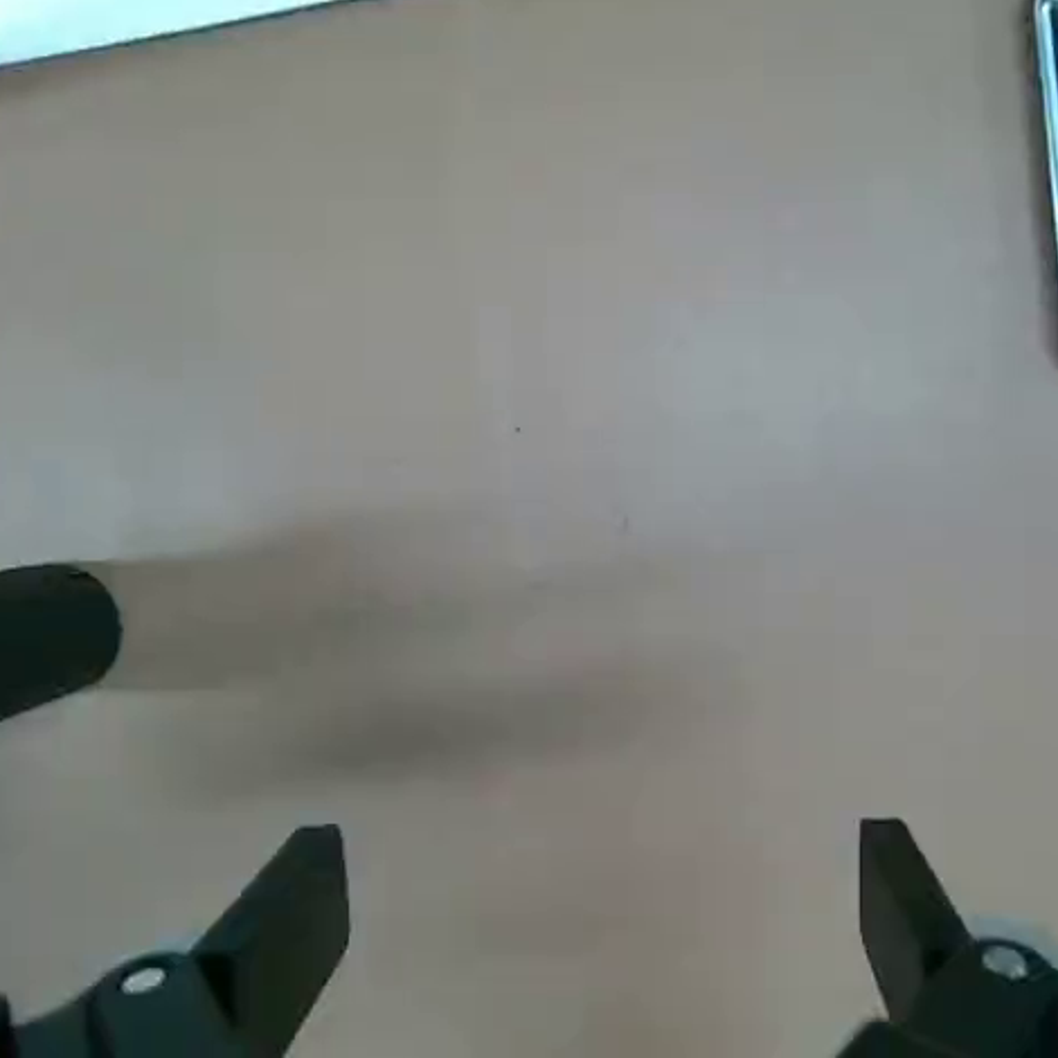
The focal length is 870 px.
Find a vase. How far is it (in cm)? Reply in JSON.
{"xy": [14, 642], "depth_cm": 51.3}
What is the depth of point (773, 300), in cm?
58.8
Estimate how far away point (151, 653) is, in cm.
61.9
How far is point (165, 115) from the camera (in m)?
0.594
